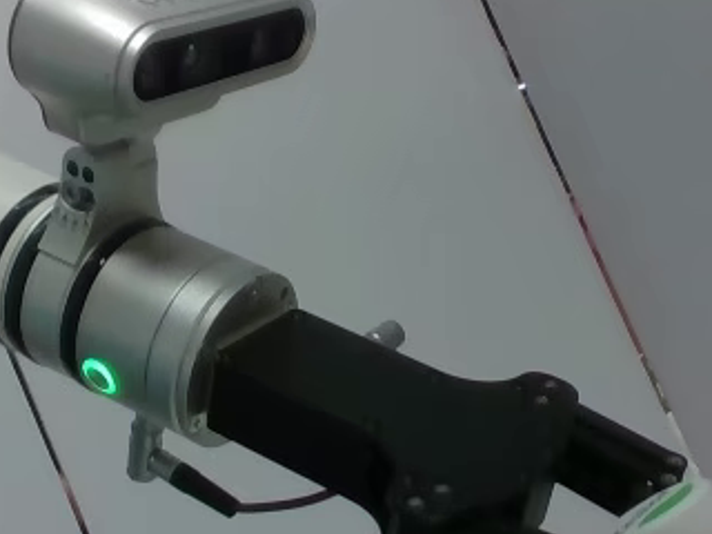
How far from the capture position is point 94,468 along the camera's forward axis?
84.9cm

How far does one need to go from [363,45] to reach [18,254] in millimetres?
579

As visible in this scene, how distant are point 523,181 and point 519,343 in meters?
0.117

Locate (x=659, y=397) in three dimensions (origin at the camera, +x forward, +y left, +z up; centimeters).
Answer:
(95.7, -21.4, -9.2)

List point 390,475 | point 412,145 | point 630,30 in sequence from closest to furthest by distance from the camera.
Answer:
point 390,475
point 630,30
point 412,145

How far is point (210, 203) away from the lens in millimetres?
901

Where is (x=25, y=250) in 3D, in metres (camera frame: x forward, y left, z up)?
(0.404, 0.100, 0.005)

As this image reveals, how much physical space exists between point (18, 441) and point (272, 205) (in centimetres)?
23.0

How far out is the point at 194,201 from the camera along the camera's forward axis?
2.949 ft

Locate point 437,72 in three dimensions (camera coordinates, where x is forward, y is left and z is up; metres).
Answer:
(0.963, -0.057, 0.137)

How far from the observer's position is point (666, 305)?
91.2 centimetres

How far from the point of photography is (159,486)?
0.858 meters

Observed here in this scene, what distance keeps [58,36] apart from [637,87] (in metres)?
0.551

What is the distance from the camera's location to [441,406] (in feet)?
1.259

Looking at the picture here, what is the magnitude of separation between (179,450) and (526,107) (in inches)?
13.73

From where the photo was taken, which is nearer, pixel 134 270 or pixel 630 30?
pixel 134 270

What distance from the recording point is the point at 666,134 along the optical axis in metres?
0.841

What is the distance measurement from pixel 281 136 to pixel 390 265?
11.6 cm

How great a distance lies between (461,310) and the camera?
36.78 inches

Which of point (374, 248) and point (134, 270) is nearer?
point (134, 270)

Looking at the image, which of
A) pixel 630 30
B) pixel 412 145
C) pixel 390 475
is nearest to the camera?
pixel 390 475

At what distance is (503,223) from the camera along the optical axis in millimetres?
954

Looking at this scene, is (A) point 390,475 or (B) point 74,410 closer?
(A) point 390,475
